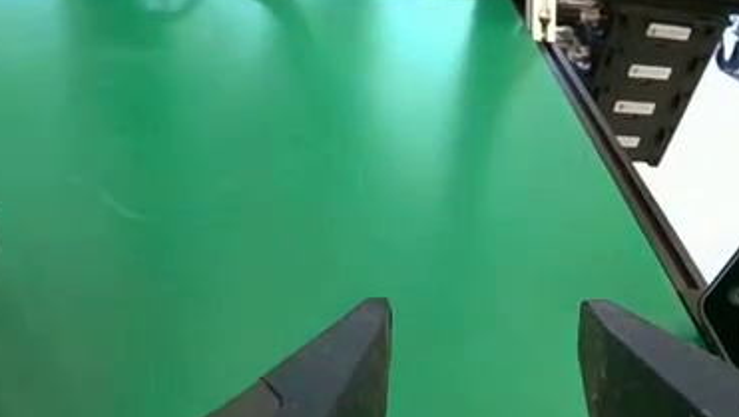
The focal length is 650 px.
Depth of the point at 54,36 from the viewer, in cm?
The point at 54,36 appears at a camera distance of 42.6 centimeters.
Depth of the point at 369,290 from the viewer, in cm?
The point at 369,290 appears at a camera distance of 28.5 centimeters.
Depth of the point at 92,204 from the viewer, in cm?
The point at 92,204 appears at a camera distance of 30.8 centimeters.
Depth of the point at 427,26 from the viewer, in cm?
The point at 427,26 appears at a camera distance of 50.4 centimeters.
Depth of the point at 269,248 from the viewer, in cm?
The point at 269,248 appears at a camera distance of 29.8 centimeters.
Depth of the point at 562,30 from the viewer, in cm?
The point at 562,30 appears at a camera distance of 62.2 centimeters.
